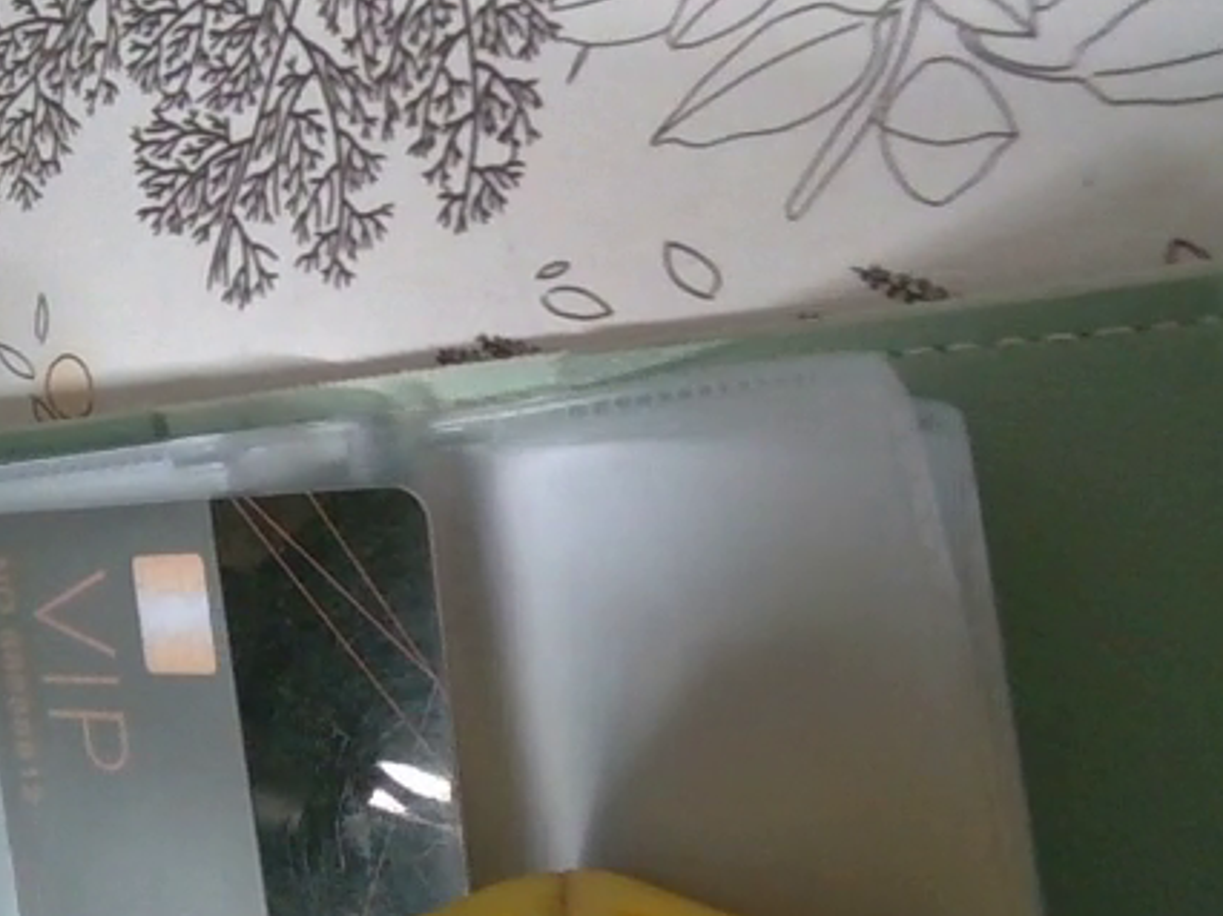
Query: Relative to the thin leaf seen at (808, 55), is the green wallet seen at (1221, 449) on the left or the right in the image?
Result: Right.
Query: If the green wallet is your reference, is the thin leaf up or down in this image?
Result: Up.
